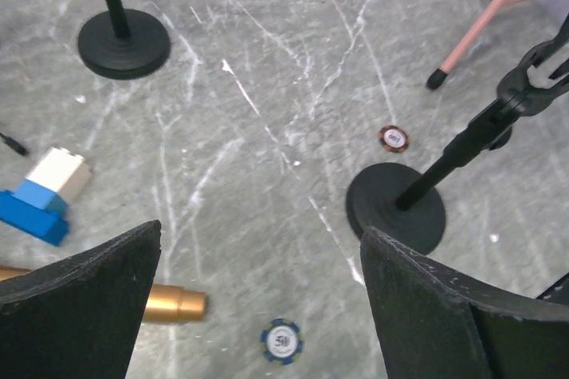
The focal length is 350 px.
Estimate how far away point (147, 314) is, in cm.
28.7
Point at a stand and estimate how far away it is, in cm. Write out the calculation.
Location: (123, 38)
Opposite edges: (85, 23), (161, 65)
Size in pixels = sqrt((161 - 85)**2 + (65 - 23)**2) = 87 px
True size ~ 10.7 cm
Depth = focal length * true size / size in pixels = 350 * 10.7 / 87 = 43.0 cm
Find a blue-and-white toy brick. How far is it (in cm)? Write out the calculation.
Location: (29, 208)
Opposite edges: (19, 228), (56, 148)
Size in pixels = sqrt((56 - 19)**2 + (228 - 148)**2) = 88 px
True size ~ 8.1 cm
Depth = focal length * true size / size in pixels = 350 * 8.1 / 88 = 32.2 cm
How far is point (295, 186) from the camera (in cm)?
38.5
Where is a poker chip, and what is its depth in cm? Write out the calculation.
Location: (280, 334)
Opposite edges: (260, 341), (303, 341)
Size in pixels = 303 - 260 = 43 px
True size ~ 3.9 cm
Depth = focal length * true size / size in pixels = 350 * 3.9 / 43 = 31.7 cm
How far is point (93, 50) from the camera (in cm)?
40.6
